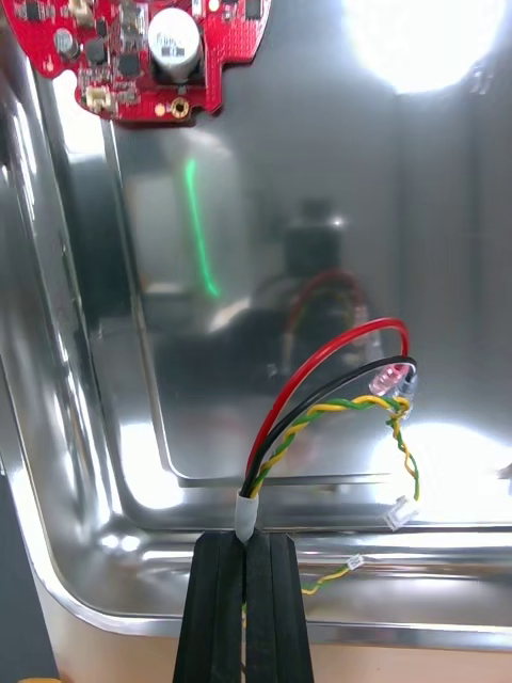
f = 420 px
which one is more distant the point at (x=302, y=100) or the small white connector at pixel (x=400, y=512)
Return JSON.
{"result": "small white connector at pixel (x=400, y=512)"}

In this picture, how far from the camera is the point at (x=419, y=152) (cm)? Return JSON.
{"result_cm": 14.6}

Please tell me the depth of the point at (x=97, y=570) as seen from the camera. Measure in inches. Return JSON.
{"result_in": 7.3}

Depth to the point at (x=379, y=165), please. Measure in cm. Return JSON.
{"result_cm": 14.9}

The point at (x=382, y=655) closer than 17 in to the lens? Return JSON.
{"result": true}

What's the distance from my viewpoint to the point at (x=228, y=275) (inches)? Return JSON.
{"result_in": 6.6}

